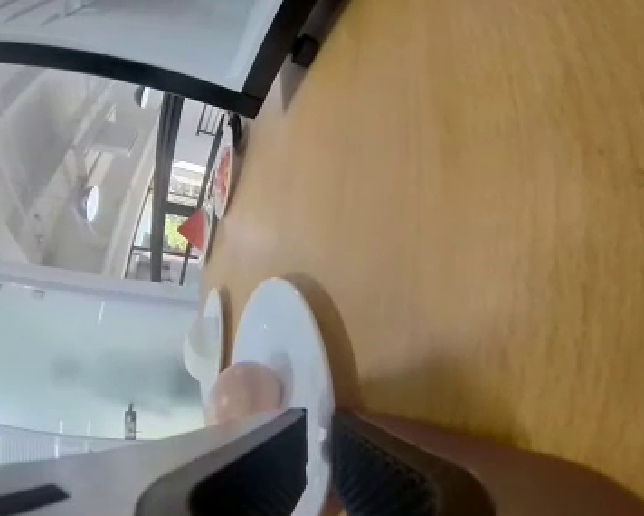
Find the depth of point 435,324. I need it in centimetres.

It's about 8.0 centimetres away.

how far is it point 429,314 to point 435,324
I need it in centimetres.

Around 0.4 centimetres, point to point.

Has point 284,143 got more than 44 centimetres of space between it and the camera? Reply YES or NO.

NO

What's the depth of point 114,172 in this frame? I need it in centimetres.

392.5 centimetres from the camera.

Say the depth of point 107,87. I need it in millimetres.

Maybe 3712 millimetres.

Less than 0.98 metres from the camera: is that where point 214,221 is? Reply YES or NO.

YES

